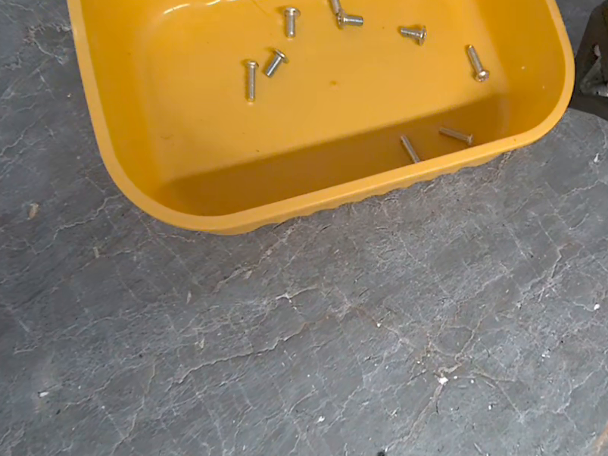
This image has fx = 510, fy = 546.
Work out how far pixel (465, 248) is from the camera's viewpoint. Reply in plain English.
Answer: Depth: 30.2 centimetres.
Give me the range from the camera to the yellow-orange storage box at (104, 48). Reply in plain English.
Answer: Roughly 27.3 centimetres from the viewpoint.
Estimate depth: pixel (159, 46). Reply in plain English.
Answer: Pixel (159, 46) sits about 32.1 centimetres away.
